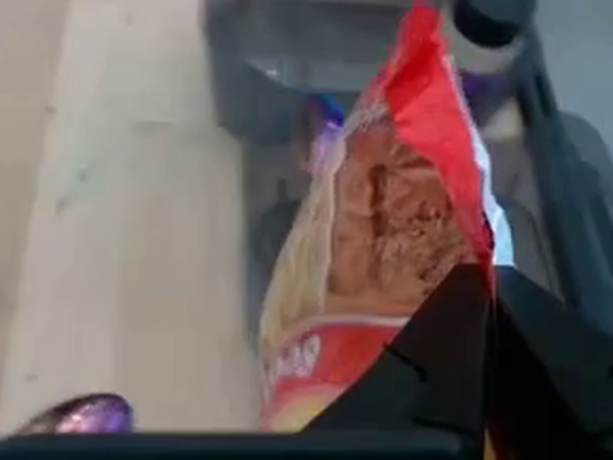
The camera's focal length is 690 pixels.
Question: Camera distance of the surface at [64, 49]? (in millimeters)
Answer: 445

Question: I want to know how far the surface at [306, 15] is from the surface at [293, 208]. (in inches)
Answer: 6.2

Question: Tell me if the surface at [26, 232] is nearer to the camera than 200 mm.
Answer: No.

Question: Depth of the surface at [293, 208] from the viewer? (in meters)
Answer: 0.408

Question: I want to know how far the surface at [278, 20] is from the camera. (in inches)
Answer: 18.8

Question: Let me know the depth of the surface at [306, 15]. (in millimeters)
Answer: 481

